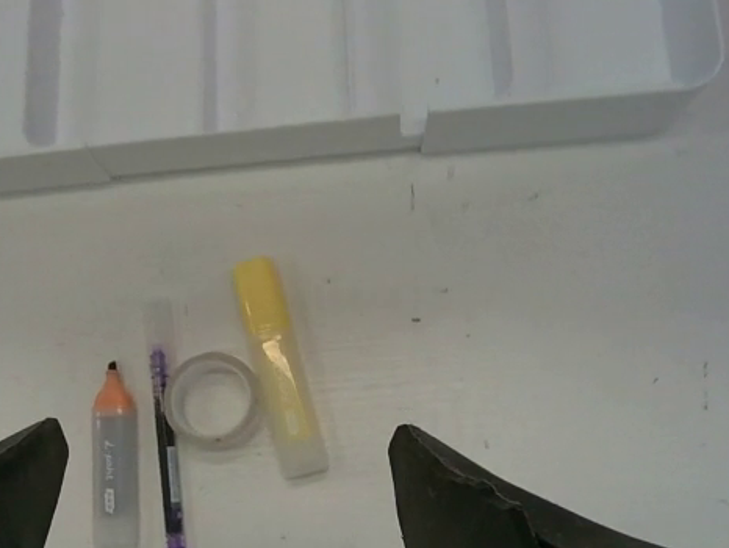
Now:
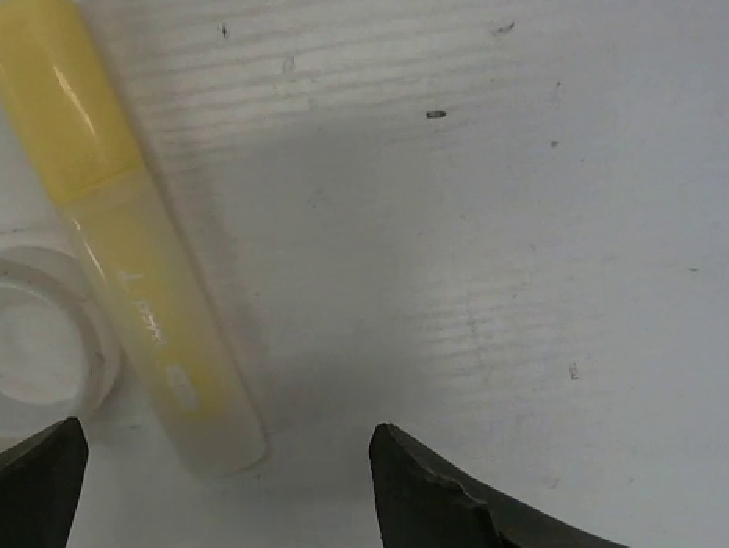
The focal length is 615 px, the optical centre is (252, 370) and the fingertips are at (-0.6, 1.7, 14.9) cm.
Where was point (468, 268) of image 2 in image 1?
[432, 387]
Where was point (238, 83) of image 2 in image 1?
[332, 300]
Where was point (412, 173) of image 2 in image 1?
[405, 343]
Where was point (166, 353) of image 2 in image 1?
[287, 404]
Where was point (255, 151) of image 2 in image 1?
[336, 327]
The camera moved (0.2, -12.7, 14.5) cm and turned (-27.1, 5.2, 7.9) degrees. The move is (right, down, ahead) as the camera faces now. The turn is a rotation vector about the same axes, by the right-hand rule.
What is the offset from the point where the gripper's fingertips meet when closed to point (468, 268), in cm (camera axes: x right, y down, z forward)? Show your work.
Match in image 1: (432, 387)
Lens distortion: small
Without the rotation = (432, 387) rotated by (27.1, -5.2, -7.9) degrees = (368, 56)
Disparity in y = 56 - 268 = -212 px
Pixels from centre = 56 - 370 = -314 px
Depth = (focal length * move down - pixels from centre * move ahead) / disparity = (615 * (-12.7) - (-314) * 14.5) / (-212) = (-7810.5 - (-4553)) / (-212) = -3257.5 / (-212) = 15.4 cm
Right of the camera = (x - centre x) * depth / focal length = (468 - 252) * 15.4 / 615 = 5.4 cm
Down from the camera = (y - centre y) * depth / focal length = (268 - 370) * 15.4 / 615 = -2.6 cm
Offset = (right, down, depth) - fingertips = (5.4, -2.6, 15.4) - (-0.6, 1.7, 14.9) = (6.0, -4.3, 0.5) cm
Would the fingertips close on that exact spot? no
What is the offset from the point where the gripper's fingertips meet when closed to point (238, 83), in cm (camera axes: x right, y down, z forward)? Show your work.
Match in image 1: (332, 300)
Lens distortion: small
Without the rotation = (332, 300) rotated by (27.1, -5.2, -7.9) degrees = (250, -45)
Disparity in y = -45 - 83 = -128 px
Pixels from centre = -45 - 370 = -415 px
Depth = (focal length * move down - pixels from centre * move ahead) / disparity = (615 * (-12.7) - (-415) * 14.5) / (-128) = (-7810.5 - (-6017.5)) / (-128) = -1793 / (-128) = 14.0 cm
Right of the camera = (x - centre x) * depth / focal length = (238 - 252) * 14.0 / 615 = -0.3 cm
Down from the camera = (y - centre y) * depth / focal length = (83 - 370) * 14.0 / 615 = -6.5 cm
Offset = (right, down, depth) - fingertips = (-0.3, -6.5, 14.0) - (-0.6, 1.7, 14.9) = (0.3, -8.2, -0.9) cm
Would the fingertips close on that exact spot? no
